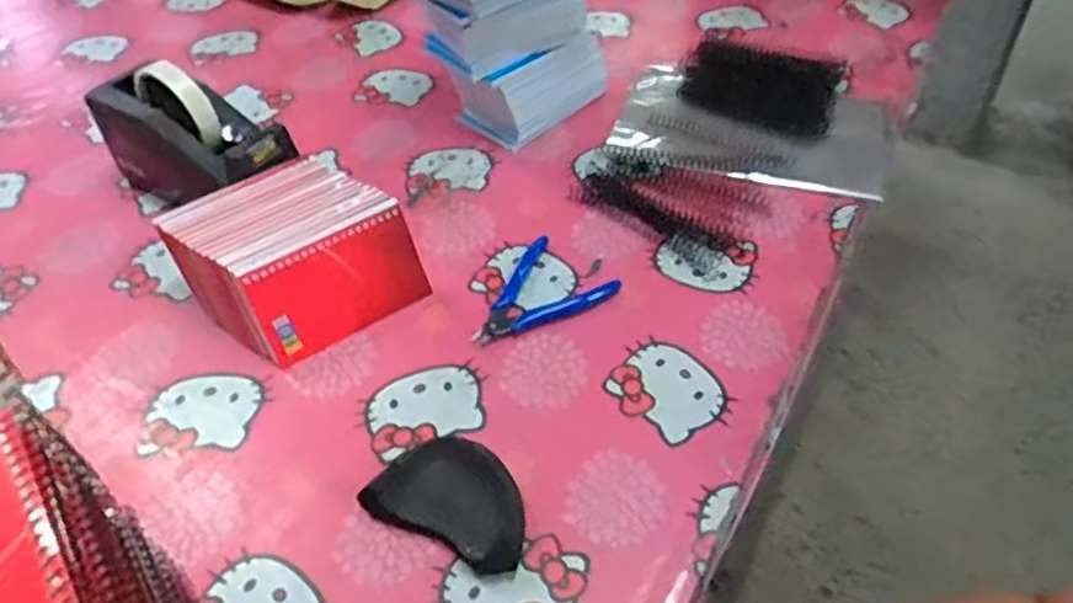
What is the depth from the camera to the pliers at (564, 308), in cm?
62.1
